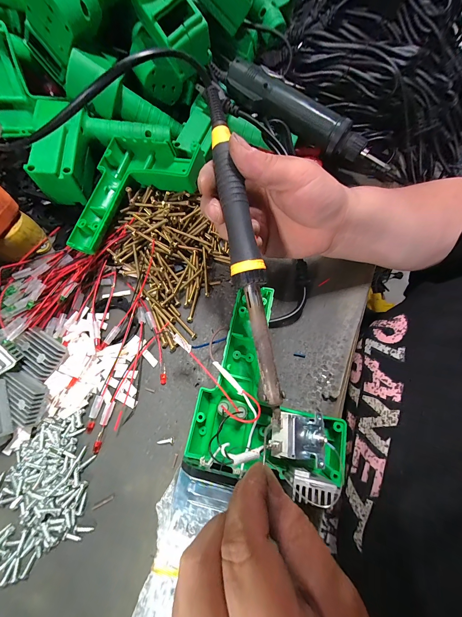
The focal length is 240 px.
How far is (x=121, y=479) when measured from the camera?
197 mm

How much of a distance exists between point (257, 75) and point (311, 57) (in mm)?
119

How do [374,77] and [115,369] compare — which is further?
[374,77]

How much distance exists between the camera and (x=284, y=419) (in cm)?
17.8

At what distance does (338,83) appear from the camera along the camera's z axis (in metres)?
0.38

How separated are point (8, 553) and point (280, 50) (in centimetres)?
65.3

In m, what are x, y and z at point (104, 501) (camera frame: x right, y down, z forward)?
(-0.099, 0.151, 0.190)

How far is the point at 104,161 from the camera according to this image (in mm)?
288

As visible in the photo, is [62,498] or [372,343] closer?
[62,498]

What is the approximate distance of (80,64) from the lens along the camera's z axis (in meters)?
0.27

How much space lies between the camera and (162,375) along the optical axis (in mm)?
227

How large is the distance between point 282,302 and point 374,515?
17.9 centimetres

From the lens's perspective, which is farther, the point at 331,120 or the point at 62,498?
the point at 331,120

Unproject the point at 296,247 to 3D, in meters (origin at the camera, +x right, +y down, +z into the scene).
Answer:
(0.058, -0.054, 0.216)

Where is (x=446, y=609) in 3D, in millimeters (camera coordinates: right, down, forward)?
(112, 157, 127)

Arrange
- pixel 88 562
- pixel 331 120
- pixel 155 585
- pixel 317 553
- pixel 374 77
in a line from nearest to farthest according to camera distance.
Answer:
1. pixel 317 553
2. pixel 155 585
3. pixel 88 562
4. pixel 331 120
5. pixel 374 77

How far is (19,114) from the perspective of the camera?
34.0 cm

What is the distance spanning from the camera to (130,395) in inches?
8.76

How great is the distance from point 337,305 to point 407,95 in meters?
0.35

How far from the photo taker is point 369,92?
365 millimetres

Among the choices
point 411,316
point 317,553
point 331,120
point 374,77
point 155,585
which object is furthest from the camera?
point 374,77

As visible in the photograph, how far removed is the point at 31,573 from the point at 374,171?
0.56m

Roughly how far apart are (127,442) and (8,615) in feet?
0.40
